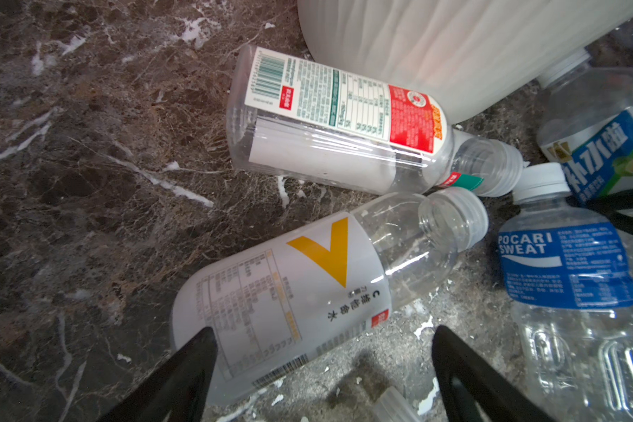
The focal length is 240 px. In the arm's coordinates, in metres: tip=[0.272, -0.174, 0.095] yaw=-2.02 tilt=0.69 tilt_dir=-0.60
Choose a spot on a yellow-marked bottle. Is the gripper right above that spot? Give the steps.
Yellow-marked bottle: at (295, 295)
Going straight down, the gripper lands at: (315, 329)
Offset right in the image ≈ -0.010 m
Offset up in the image ≈ 0.014 m
Image right, in the arm's axes = (cos(yaw), sin(yaw)) = (cos(-2.02), sin(-2.02)) = (-0.434, -0.901)
Image up, in the arm's axes = (-sin(yaw), cos(yaw)) = (0.901, -0.434)
Move = offset right × image right + offset up × image up = -0.010 × (-0.434, -0.901) + 0.014 × (0.901, -0.434) = (0.017, 0.003) m
Target = tip + move = (0.272, -0.174) + (0.017, 0.003) = (0.289, -0.171) m
Distance to move = √(0.017² + 0.003²) = 0.017 m
Lined up (within 0.02 m)? 0.017 < 0.02, so yes
